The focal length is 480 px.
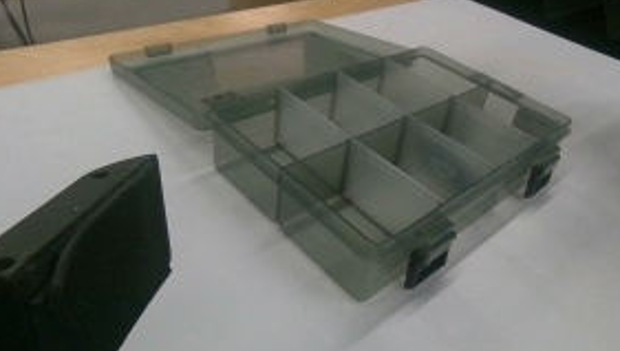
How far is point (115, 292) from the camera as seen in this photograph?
75mm

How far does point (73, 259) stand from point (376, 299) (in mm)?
183

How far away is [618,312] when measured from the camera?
0.769 ft

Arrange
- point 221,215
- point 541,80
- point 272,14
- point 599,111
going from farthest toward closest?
point 272,14
point 541,80
point 599,111
point 221,215

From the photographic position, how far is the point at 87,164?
0.940 feet

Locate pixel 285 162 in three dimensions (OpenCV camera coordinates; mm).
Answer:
(-14, -8, 301)

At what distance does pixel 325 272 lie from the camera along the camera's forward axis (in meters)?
0.239

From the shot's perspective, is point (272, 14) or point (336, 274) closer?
point (336, 274)

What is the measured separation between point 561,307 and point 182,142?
0.784 feet

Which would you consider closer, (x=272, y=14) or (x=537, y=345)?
(x=537, y=345)

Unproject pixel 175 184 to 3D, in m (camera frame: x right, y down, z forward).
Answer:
(-0.076, 0.005, 0.279)

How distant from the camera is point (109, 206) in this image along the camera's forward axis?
2.78 inches

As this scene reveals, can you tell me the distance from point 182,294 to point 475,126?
0.660ft

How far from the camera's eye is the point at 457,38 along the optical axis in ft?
1.668

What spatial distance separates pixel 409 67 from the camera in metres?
0.365

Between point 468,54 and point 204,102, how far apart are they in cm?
29.6

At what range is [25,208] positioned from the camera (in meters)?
0.256

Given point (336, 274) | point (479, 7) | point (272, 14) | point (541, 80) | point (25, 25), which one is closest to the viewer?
point (336, 274)

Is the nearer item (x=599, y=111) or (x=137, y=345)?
(x=137, y=345)

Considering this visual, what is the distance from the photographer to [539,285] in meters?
0.244

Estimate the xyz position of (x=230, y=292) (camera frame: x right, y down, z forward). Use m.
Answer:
(-0.036, 0.054, 0.226)

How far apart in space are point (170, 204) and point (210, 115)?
53 mm

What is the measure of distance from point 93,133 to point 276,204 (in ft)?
0.459
